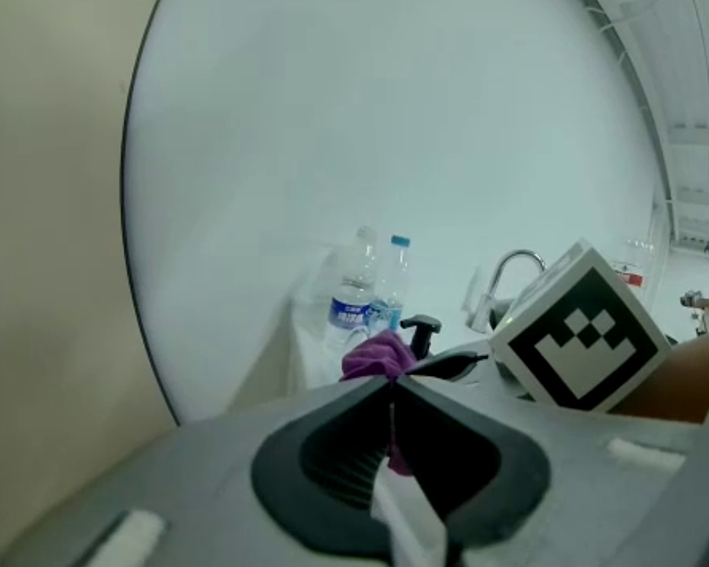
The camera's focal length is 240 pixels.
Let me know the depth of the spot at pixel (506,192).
It's about 59.3 cm away.

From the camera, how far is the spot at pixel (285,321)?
It's 50.9 cm away.

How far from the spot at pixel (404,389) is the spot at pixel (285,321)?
Roughly 44.6 cm in a straight line.

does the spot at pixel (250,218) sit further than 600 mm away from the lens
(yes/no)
no

